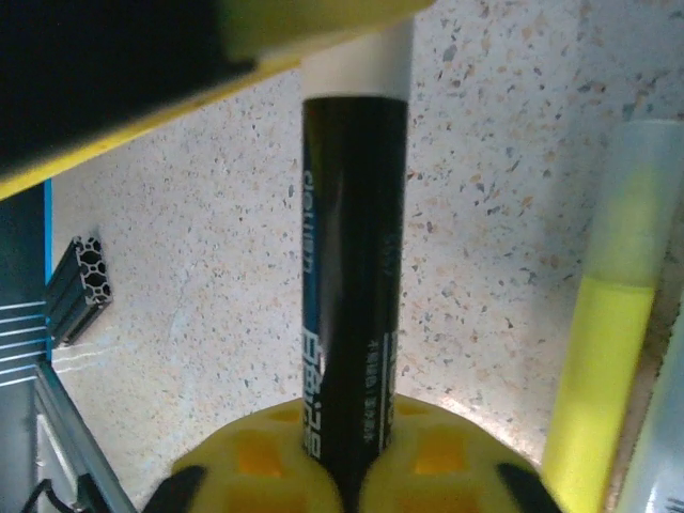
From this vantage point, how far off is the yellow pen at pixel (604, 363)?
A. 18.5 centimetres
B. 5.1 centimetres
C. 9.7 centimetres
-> C
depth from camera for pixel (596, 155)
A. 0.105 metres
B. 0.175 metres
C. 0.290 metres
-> A
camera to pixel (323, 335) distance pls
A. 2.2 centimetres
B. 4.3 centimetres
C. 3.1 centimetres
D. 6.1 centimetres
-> D
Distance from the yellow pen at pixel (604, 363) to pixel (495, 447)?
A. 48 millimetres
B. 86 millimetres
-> A
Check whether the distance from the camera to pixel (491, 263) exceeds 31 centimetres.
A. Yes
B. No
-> B
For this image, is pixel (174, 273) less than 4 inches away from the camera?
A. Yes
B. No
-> B
